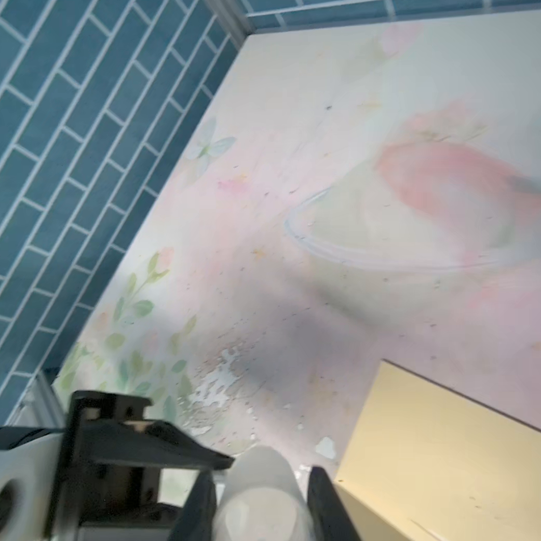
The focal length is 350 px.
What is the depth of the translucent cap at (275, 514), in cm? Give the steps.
Physical size: about 2.1 cm
Edges: (215, 514), (310, 514)
Apparent size = 310 - 215 = 95 px
Distance = focal length * physical size / apparent size = 350 * 2.1 / 95 = 7.7 cm
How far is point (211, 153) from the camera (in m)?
0.594
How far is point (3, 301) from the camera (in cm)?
59.8
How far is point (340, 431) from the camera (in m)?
0.328
